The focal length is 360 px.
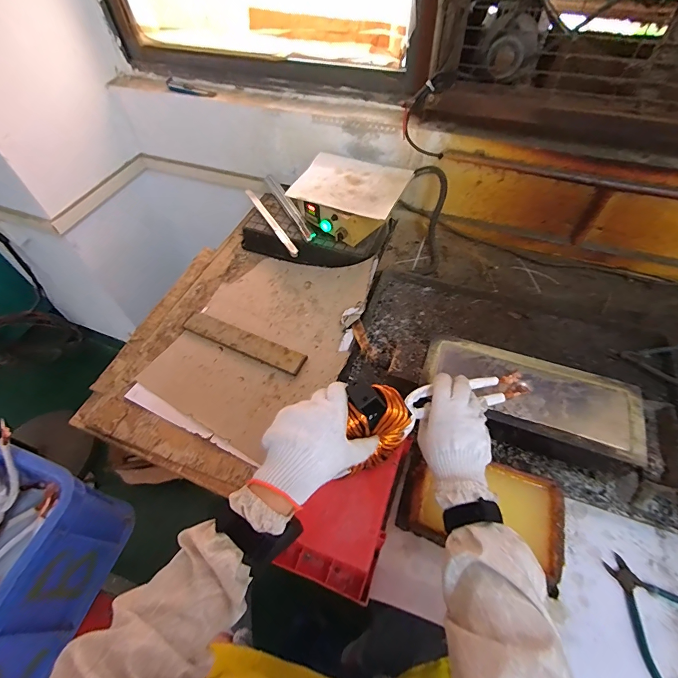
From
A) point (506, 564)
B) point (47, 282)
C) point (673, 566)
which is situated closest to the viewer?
point (506, 564)

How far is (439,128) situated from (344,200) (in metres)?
0.276

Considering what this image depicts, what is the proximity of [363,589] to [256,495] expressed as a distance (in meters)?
0.221

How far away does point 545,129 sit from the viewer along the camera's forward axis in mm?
748

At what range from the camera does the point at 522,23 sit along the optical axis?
700mm

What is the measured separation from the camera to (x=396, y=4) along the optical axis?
761 millimetres

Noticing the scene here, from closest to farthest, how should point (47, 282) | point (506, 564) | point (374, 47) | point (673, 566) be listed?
point (506, 564)
point (673, 566)
point (374, 47)
point (47, 282)

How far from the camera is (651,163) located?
72.8 centimetres

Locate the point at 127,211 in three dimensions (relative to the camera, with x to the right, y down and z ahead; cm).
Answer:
(-85.1, -51.3, 146.1)

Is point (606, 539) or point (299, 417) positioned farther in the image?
point (606, 539)

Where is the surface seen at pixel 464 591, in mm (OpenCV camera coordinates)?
(124, 249, 358)

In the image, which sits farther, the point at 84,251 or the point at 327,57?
the point at 84,251

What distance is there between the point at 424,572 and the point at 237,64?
1.231 m

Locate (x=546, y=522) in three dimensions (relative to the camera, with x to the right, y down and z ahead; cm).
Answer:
(29.2, 25.7, 50.8)

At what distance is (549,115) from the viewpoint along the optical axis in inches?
28.65

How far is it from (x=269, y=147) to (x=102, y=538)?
1.033m

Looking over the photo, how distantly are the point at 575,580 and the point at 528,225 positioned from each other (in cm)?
75.0

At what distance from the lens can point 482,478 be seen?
428 millimetres

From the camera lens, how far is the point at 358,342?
2.426 ft

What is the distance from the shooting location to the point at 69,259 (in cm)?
143.8

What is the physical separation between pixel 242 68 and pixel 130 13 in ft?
1.195

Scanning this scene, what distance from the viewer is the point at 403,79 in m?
0.852

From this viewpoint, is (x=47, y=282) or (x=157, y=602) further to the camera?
(x=47, y=282)
